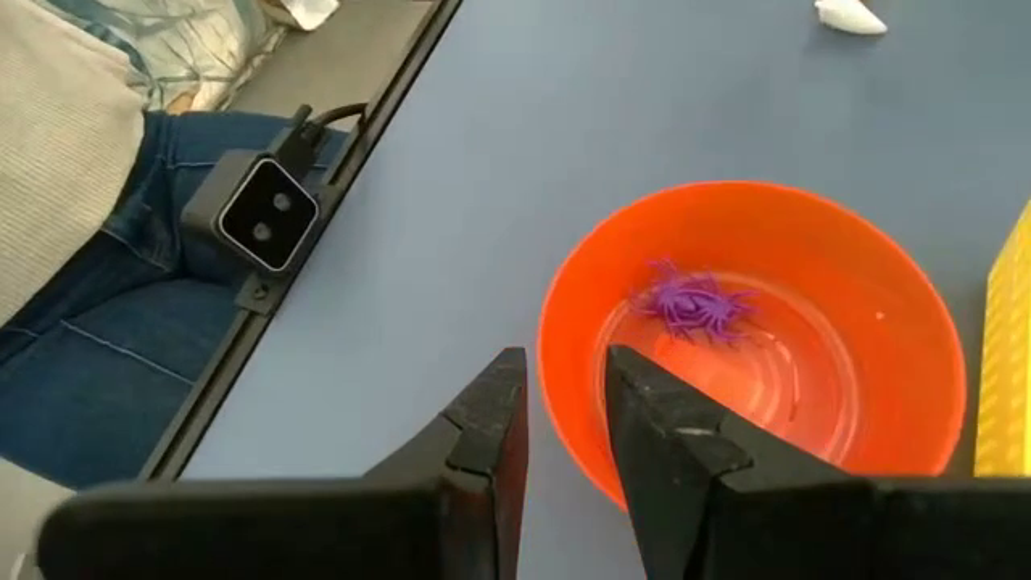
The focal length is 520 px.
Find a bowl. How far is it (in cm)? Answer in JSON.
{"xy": [753, 371], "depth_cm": 18.9}
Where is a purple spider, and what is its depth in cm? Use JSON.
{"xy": [695, 303], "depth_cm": 20.2}
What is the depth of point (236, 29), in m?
1.788
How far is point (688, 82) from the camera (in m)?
0.265
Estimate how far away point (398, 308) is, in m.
0.245
